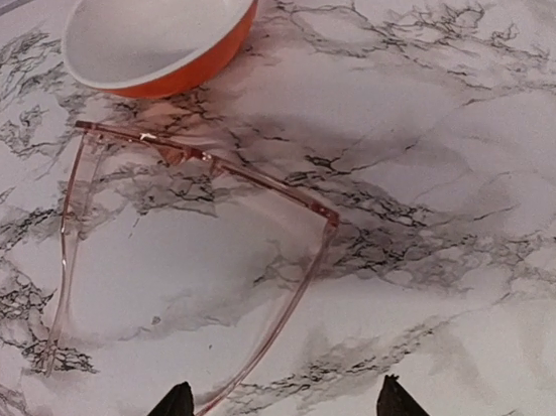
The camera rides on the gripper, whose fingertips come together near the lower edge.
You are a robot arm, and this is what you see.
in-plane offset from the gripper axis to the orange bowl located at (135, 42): Left: 0.091 m and up: 0.111 m.
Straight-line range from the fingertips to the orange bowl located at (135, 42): 0.212 m.
